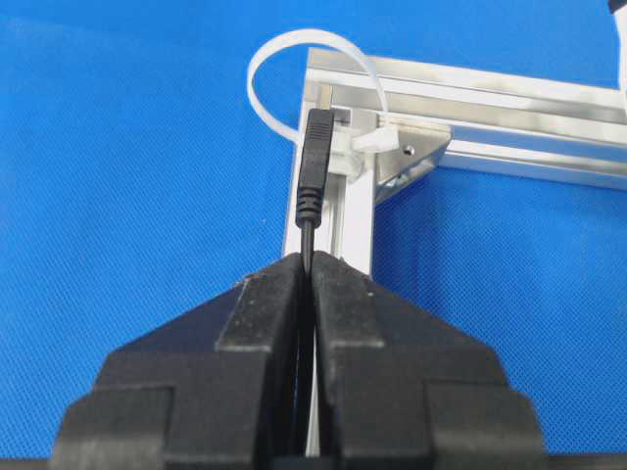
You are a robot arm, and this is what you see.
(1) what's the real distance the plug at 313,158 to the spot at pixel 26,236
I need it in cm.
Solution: The distance is about 12.8 cm.
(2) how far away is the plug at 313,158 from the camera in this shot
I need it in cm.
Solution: I'd say 15.4 cm.
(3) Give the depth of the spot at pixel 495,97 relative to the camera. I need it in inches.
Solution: The depth is 9.2 in.
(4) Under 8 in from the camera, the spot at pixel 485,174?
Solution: no
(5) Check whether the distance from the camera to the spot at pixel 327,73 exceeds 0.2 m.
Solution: yes
